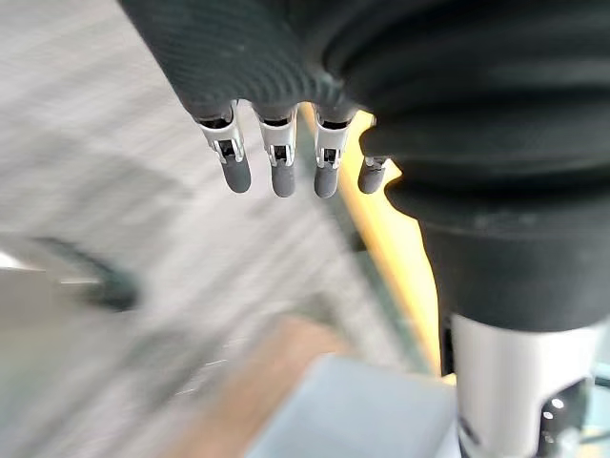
What's the depth to the spot at (166, 437), in millimetres?
549

The spot at (236, 279) and the spot at (166, 437): distance, in millimetres?
320

How far is it from the spot at (140, 202) over to the spot at (290, 168), in millimetres?
455

The spot at (307, 245): more than 440 mm from the lens or not? Yes or no?
Yes

Distance between the spot at (544, 343) and the spot at (250, 319) please
(Unit: millimetres)
645

Along the viewing direction, how far away is the spot at (140, 202), in millimetres?
520

